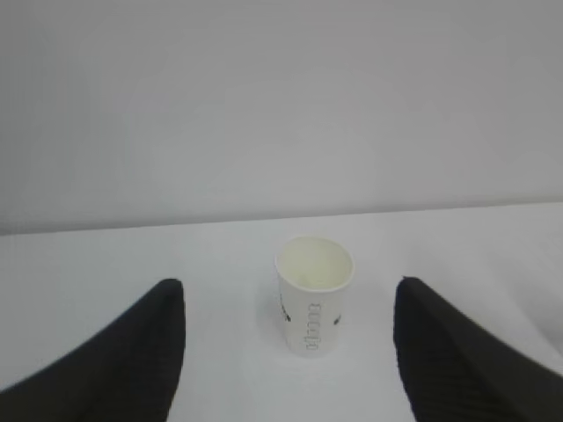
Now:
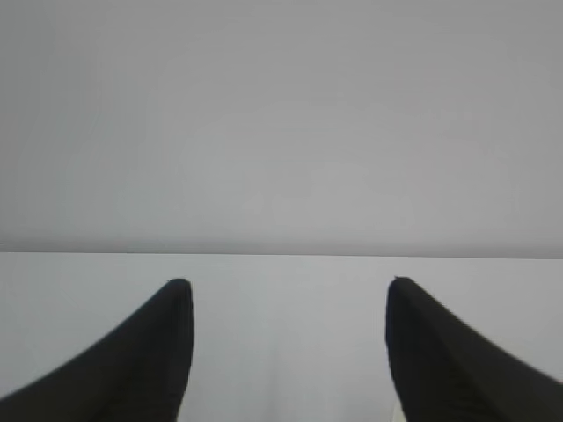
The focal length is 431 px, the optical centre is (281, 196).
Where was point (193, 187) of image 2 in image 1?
[156, 174]
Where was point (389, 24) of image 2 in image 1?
[271, 65]
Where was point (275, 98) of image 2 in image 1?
[209, 111]
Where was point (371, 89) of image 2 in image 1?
[267, 103]
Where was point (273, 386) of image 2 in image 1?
[218, 285]
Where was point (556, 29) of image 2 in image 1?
[362, 66]
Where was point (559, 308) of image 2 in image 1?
[394, 233]
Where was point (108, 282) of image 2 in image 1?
[99, 244]
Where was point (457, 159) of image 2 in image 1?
[324, 145]
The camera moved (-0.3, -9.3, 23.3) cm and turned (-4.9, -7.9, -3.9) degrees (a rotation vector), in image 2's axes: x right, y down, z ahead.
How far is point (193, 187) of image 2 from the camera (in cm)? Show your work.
In image 1: (156, 174)
Lens distortion: small
With the camera's turn undone = (156, 174) rotated by (4.9, 7.9, 3.9) degrees = (220, 132)
Shift in y = 132 - 187 = -55 px
Pixels from centre = 132 - 196 = -64 px
Depth = (focal length * move down - pixels from centre * move ahead) / shift = (431 * (-9.3) - (-64) * 23.3) / (-55) = (-4008.3 - (-1491.2)) / (-55) = -2517.1 / (-55) = 45.8 cm
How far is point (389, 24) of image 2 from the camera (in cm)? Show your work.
In image 1: (271, 65)
Lens distortion: small
With the camera's turn undone = (271, 65) rotated by (4.9, 7.9, 3.9) degrees = (342, 24)
Shift in x = 342 - 389 = -47 px
Pixels from centre = 342 - 281 = 61 px
Depth = (focal length * move right - pixels from centre * move ahead) / shift = (431 * (-0.3) - 61 * 23.3) / (-47) = (-129.3 - 1421.3) / (-47) = -1550.6 / (-47) = 33.0 cm
